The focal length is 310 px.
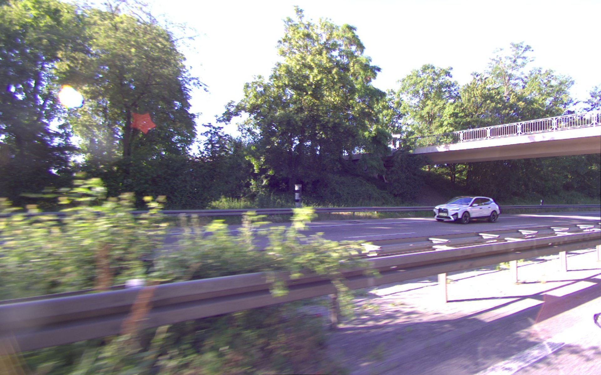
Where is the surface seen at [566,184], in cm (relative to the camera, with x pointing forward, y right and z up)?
(4904, 4194, 77)

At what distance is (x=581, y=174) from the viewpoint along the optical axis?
159 feet

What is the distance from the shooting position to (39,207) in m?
14.7

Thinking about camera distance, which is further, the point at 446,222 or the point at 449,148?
the point at 449,148

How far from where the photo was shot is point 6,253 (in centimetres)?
812

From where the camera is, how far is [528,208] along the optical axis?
32229 millimetres

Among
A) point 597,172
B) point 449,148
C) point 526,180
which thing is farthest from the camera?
point 597,172

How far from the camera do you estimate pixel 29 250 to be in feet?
28.0

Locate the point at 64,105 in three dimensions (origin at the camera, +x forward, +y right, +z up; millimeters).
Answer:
(26381, -20399, 6975)

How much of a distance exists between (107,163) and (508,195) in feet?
139

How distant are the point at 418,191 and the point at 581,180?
37.2 m

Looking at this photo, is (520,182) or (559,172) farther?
(559,172)

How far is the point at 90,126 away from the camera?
68.3 feet

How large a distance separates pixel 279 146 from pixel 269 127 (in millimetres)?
3484

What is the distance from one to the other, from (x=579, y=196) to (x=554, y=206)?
692 inches

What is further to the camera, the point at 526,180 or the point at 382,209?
the point at 526,180

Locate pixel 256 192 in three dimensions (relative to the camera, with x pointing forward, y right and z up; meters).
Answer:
(22.25, -3.36, -0.19)

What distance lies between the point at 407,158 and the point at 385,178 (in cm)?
294

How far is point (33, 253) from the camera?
8161mm

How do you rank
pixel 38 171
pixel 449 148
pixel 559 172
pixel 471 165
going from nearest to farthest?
pixel 38 171
pixel 449 148
pixel 471 165
pixel 559 172

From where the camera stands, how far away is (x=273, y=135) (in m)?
21.6

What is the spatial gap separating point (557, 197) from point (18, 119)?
5609cm

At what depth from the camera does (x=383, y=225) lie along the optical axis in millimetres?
16104
